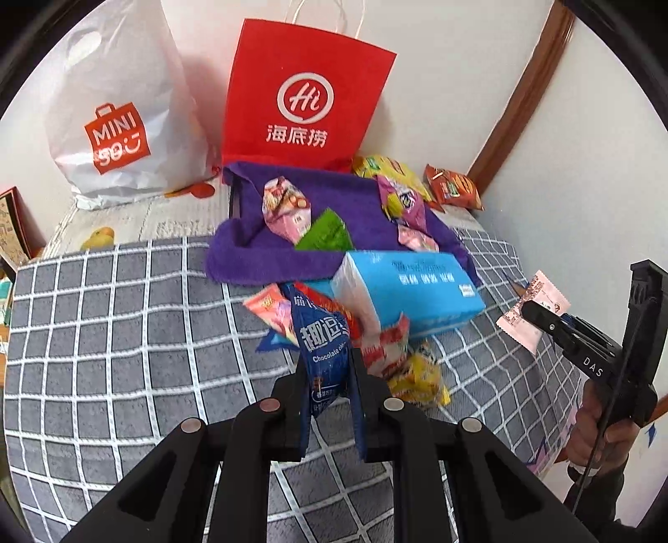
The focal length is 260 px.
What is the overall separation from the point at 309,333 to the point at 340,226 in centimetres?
18.1

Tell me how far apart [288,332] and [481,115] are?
28.52 inches

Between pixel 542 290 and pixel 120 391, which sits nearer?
pixel 120 391

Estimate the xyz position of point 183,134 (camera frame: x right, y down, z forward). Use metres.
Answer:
(-0.199, -0.213, 0.263)

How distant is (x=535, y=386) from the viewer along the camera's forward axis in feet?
0.876

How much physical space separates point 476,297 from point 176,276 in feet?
1.078

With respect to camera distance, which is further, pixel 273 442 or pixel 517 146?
pixel 517 146

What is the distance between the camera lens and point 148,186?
28.3 cm

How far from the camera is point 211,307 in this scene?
0.226 m

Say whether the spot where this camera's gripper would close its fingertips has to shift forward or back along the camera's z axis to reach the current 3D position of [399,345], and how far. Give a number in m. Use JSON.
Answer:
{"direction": "forward", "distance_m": 0.067}

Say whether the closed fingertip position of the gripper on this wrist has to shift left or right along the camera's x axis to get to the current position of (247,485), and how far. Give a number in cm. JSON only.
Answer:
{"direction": "left", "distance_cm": 1.8}

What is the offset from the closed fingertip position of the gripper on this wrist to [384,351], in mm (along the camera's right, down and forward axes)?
(43, 13, 62)

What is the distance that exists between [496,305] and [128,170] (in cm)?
59.0

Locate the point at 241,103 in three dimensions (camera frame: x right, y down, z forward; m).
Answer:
(-0.124, -0.264, 0.277)

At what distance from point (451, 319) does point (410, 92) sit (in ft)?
1.605

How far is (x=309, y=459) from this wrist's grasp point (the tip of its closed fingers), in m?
0.100

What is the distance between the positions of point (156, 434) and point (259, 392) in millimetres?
95

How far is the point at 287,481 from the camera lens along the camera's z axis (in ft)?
0.479

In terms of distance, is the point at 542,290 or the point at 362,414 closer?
the point at 362,414

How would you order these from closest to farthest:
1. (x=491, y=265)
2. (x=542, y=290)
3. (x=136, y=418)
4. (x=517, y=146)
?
(x=136, y=418) < (x=542, y=290) < (x=491, y=265) < (x=517, y=146)

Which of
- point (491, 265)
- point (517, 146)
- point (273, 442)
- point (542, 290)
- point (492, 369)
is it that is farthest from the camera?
point (517, 146)

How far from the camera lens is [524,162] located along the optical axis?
1.632 ft

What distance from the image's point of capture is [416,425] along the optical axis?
0.206ft

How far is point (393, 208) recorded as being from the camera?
37.2 centimetres

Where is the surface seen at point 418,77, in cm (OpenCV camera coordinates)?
(19.0, -45.4, 38.1)

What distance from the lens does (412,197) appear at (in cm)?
36.7

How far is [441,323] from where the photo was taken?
0.821 ft
